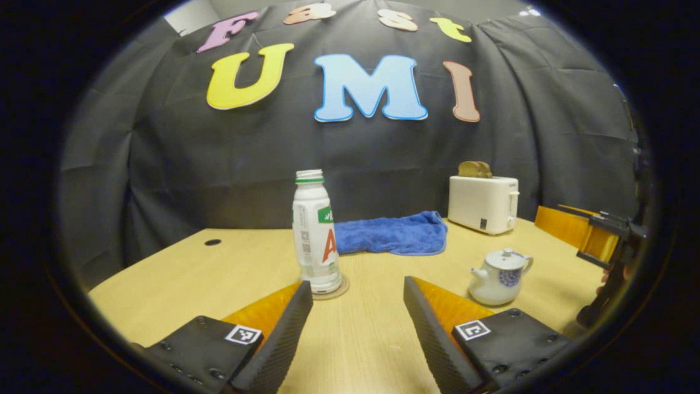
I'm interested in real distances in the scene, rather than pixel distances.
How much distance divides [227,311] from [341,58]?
835mm

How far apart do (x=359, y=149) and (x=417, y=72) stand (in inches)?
16.86

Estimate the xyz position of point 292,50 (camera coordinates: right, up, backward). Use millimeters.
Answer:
(-215, 615, -520)

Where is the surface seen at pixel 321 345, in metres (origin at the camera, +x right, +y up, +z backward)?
(-0.032, -0.190, -0.163)

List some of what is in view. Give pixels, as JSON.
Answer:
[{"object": "pale wooden table", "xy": [157, 280]}, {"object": "water bottle", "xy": [314, 239]}]

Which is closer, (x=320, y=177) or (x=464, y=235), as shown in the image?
(x=320, y=177)

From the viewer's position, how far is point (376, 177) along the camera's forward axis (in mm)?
620

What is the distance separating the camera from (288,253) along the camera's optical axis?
0.450 meters

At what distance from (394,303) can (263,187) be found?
0.528 metres

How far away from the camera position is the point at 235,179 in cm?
57.4

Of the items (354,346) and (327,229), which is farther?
(327,229)

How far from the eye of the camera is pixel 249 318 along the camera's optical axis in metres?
0.081

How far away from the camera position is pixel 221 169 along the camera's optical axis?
1.846 feet

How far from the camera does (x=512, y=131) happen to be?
0.664 m

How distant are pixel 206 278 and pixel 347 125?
599mm

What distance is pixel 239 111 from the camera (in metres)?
0.539

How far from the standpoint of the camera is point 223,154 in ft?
1.822

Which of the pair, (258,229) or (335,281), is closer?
(335,281)
